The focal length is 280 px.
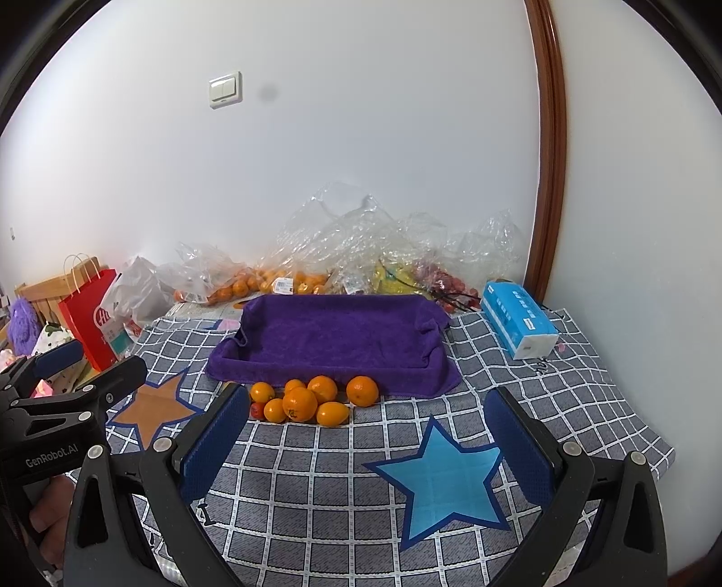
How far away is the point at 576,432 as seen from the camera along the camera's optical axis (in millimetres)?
265

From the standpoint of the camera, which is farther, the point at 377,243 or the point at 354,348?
the point at 377,243

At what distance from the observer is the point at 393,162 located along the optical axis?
56.4 centimetres

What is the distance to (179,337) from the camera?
0.47m

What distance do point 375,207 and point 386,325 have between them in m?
0.28

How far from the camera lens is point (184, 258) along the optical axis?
48.4 cm

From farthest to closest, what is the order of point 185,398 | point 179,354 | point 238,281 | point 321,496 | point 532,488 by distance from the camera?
point 238,281, point 179,354, point 185,398, point 321,496, point 532,488

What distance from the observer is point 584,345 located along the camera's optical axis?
0.44m

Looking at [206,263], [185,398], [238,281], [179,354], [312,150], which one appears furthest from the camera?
[238,281]

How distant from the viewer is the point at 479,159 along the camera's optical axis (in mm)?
551

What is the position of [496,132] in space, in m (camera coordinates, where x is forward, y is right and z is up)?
(0.512, 0.309, 0.414)

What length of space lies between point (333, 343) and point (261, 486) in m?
0.27

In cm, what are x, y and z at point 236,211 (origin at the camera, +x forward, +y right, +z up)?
(61.7, -32.5, 24.0)

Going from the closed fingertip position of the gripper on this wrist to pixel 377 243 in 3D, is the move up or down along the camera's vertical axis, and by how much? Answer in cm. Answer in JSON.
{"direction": "up", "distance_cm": 17.0}

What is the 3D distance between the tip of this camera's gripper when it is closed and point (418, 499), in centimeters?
20.3

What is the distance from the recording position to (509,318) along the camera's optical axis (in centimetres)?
42.2

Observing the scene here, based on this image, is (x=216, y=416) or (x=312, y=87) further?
(x=312, y=87)

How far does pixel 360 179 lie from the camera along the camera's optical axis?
58.6 centimetres

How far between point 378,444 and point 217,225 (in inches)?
25.35

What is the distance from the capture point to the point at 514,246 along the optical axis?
0.66 metres

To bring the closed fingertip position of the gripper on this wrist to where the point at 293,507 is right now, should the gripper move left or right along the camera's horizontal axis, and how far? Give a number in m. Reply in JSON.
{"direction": "left", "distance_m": 0.077}

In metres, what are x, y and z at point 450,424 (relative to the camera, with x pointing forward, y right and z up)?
(0.320, 0.107, -0.148)

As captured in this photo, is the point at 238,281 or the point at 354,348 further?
the point at 238,281

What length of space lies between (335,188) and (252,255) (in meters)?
0.28

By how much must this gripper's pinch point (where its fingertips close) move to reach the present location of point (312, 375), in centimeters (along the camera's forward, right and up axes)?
(24.3, -7.5, -5.7)

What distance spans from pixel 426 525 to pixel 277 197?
2.221ft

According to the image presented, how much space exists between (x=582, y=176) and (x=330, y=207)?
607mm
